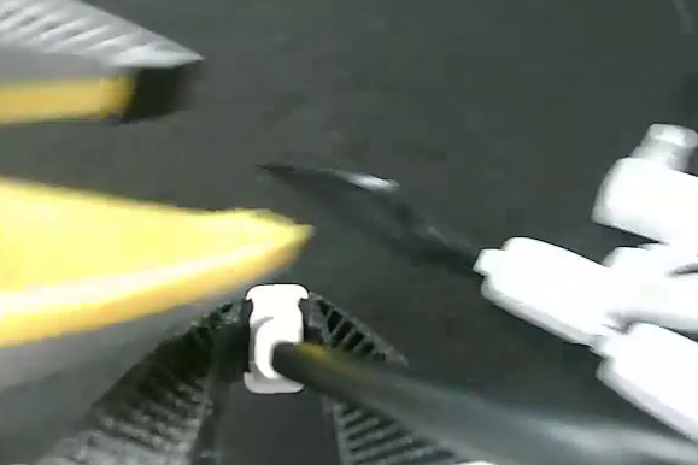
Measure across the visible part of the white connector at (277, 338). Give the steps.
Actual span ≈ 1.1 cm
Edge pixels: (251, 338), (302, 339)
Span in the image = √((302 − 251)² + (339 − 338)²) = 51 px
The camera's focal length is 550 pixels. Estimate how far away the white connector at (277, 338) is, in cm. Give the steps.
Depth = focal length × actual span ÷ span in the image = 550 × 1.1 ÷ 51 = 11.9 cm
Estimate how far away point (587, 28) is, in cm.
31.8
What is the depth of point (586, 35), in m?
0.32
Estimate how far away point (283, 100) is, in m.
0.30
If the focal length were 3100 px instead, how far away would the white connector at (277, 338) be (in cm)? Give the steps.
Depth = focal length × actual span ÷ span in the image = 3100 × 1.1 ÷ 51 = 66.9 cm
